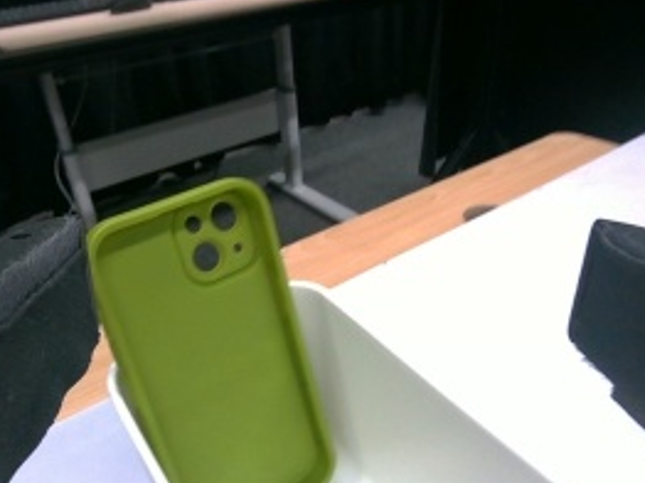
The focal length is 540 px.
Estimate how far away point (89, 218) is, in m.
1.635
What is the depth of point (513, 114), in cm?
153.4
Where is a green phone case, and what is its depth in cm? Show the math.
Location: (217, 385)
Edge pixels: (123, 394), (304, 347)
Apparent size = sqrt((304 - 123)^2 + (394 - 347)^2) = 187 px
Physical size ≈ 7.8 cm
Depth = focal length * physical size / apparent size = 540 * 7.8 / 187 = 22.5 cm
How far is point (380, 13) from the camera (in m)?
2.427
